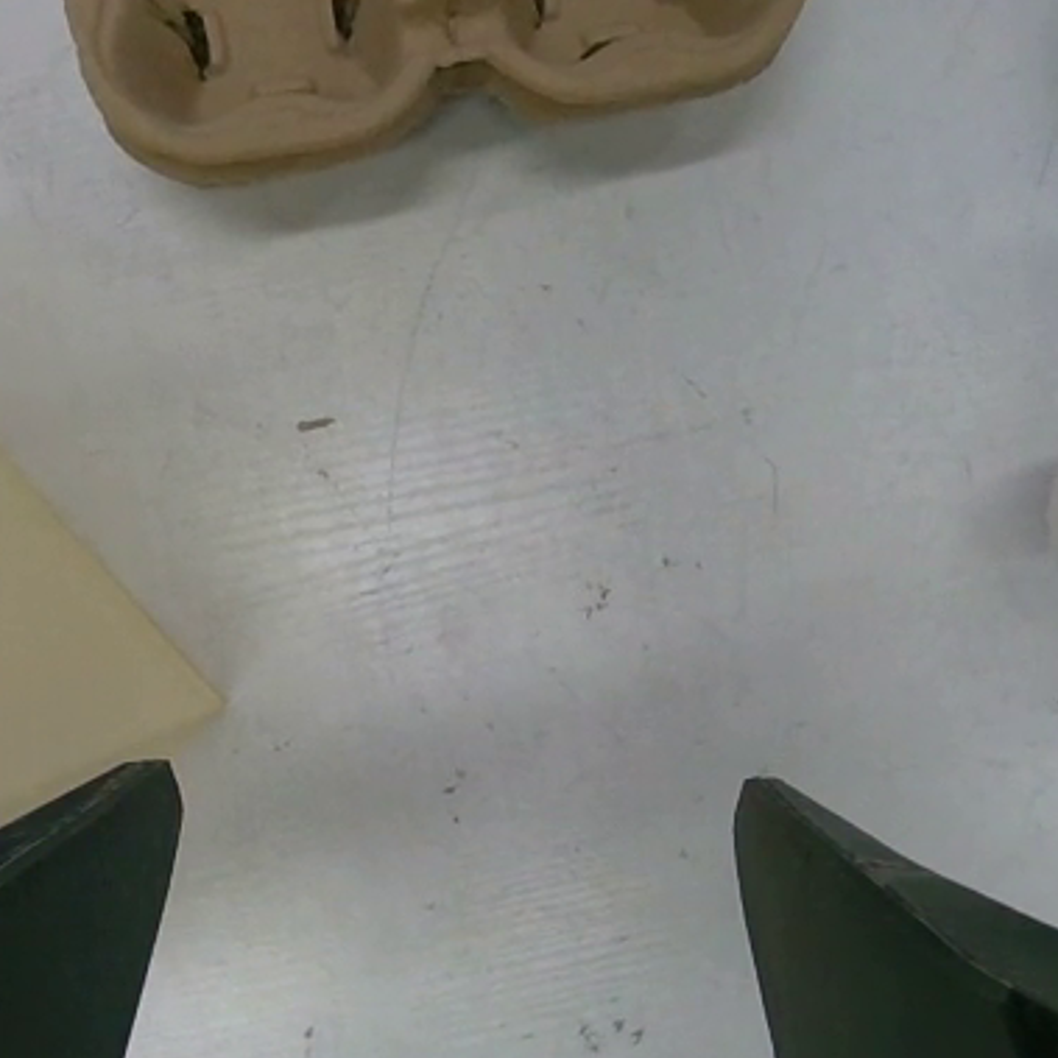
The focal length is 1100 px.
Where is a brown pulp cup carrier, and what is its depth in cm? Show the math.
Position in the image: (219, 82)
Opposite edges: (87, 83), (738, 83)
Size in pixels = 738 - 87 = 651 px
Physical size ≈ 18.6 cm
Depth = focal length * physical size / size in pixels = 1100 * 18.6 / 651 = 31.4 cm
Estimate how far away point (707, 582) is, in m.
0.38
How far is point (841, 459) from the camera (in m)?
0.38
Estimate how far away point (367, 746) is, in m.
0.38
